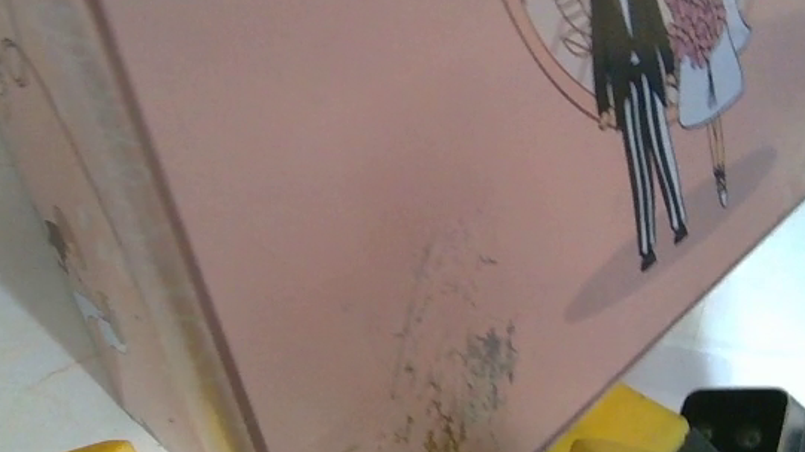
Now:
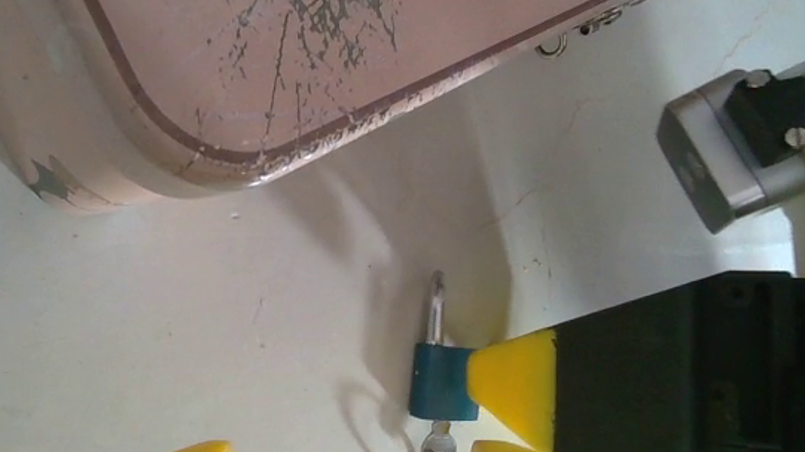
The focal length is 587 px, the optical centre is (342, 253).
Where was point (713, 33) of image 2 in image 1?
hidden
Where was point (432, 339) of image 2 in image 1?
out of view
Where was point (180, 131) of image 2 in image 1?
out of view
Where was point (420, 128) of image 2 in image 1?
hidden
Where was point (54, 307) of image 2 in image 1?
out of view
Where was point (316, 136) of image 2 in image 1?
out of view
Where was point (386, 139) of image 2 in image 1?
hidden
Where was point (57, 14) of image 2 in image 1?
out of view
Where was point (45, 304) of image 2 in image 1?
out of view
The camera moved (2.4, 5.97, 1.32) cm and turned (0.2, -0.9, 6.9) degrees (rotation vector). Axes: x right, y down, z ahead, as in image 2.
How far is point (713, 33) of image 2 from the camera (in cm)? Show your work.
Match in image 1: hidden, so can't triangulate
Estimated depth ≈ 33.1 cm
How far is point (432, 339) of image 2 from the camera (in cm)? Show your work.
Match in image 1: out of view, so can't triangulate
Estimated depth ≈ 19.7 cm
